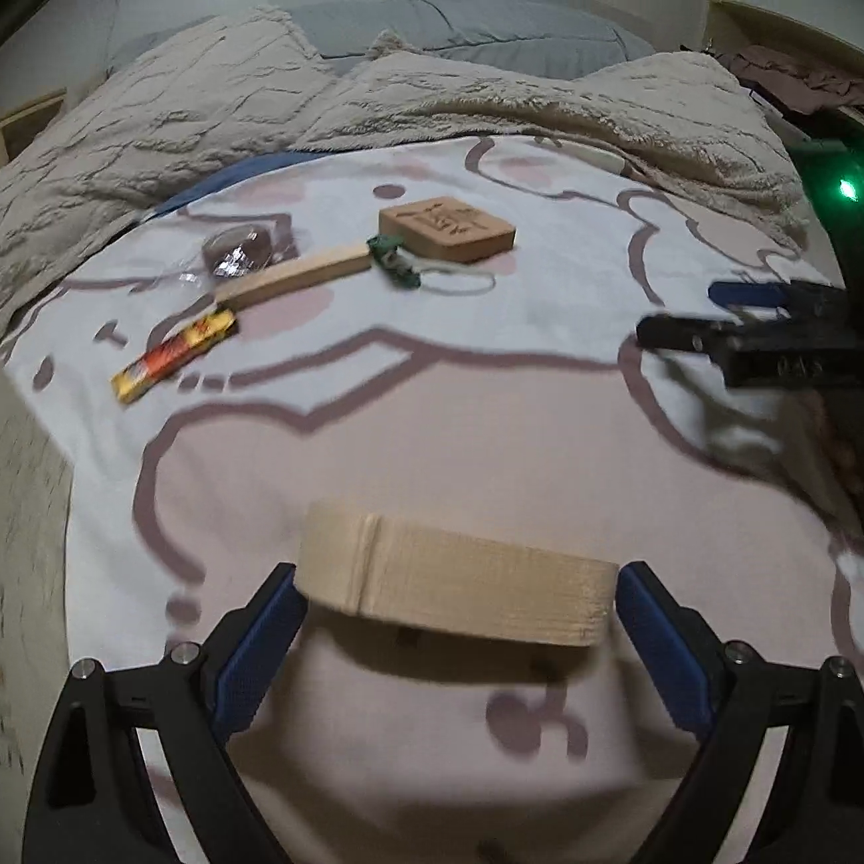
Query: Compared with 0.01 metres, is the oval wooden block located at 454,579 narrower? (Y/N)
Result: N
Query: The yellow packet located at 173,358 doesn't move. Which direction in the frame, up or down, does the oval wooden block located at 454,579 have to travel to reach it?
Result: up
Query: Which way across the photo must the oval wooden block located at 454,579 be dragged so that it reaches the wooden stick located at 295,274? Answer right or left.
Result: left
Query: Find the yellow packet located at 173,358 in the image. Is the oval wooden block located at 454,579 to the right or left of it?
Result: right
